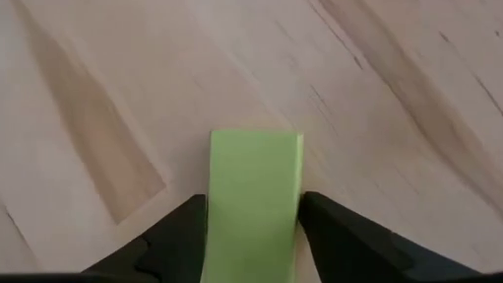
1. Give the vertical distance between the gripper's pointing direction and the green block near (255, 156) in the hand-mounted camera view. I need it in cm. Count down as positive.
-2.2
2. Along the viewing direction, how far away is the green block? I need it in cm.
9.1
